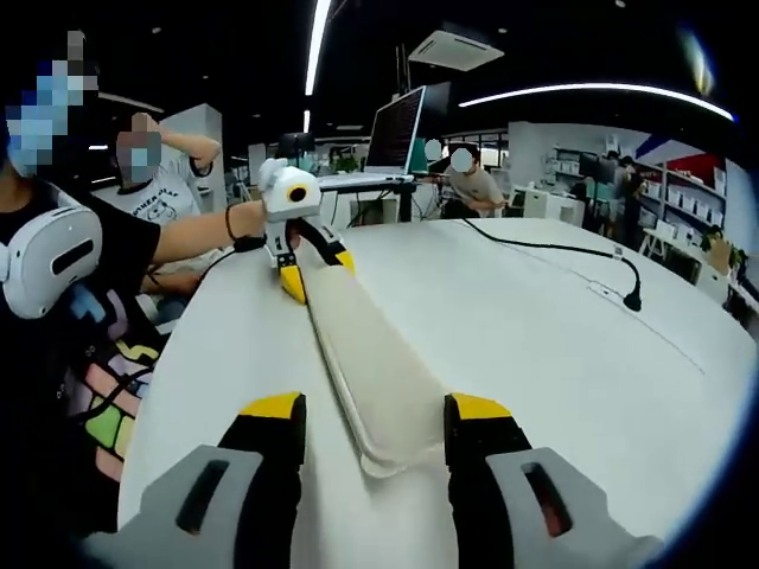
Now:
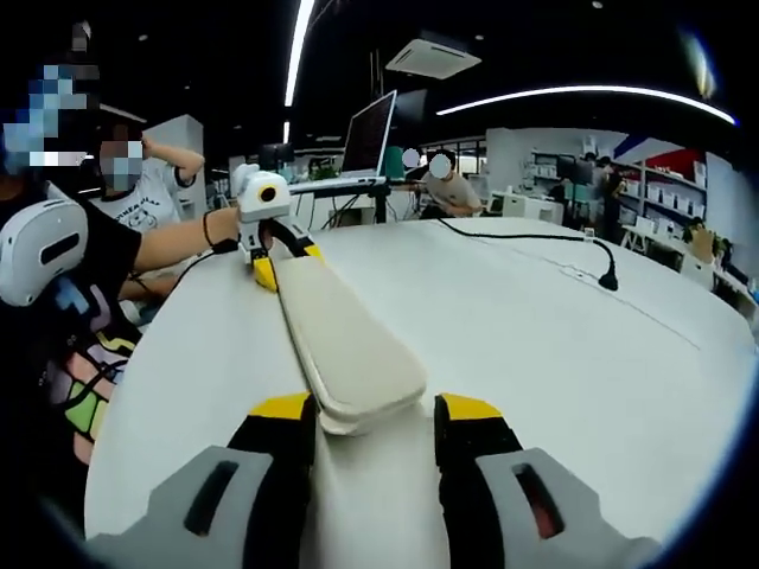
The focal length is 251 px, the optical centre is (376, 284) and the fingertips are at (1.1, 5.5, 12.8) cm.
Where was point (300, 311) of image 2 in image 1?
[330, 323]
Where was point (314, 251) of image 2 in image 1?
[346, 260]
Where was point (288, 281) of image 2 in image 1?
[318, 293]
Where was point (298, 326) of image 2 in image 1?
[327, 340]
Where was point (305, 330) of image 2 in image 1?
[334, 343]
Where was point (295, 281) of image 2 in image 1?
[326, 293]
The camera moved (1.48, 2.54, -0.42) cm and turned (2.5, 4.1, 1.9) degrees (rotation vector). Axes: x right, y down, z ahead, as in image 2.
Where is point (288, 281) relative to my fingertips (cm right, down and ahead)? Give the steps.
Same point in image 1: (318, 293)
Lens distortion: small
Without the rotation = (318, 293) rotated by (-2.5, -4.1, -1.9) degrees = (299, 307)
Parallax in y = 307 - 281 = 26 px
Pixels from centre = 307 - 284 = 23 px
Depth = (focal length * move down - pixels from centre * move ahead) / parallax = (251 * 2.54 - 23 * (-0.42)) / 26 = (637.54 - (-9.66)) / 26 = 647.2 / 26 = 24.9 cm
Right of the camera: about -9.1 cm
Down from the camera: about -0.3 cm
Offset = (right, down, depth) - fingertips = (-9.1, -0.3, 24.9) - (1.1, 5.5, 12.8) = (-10.2, -5.8, 12.1) cm
Is that point where the fingertips would close? no
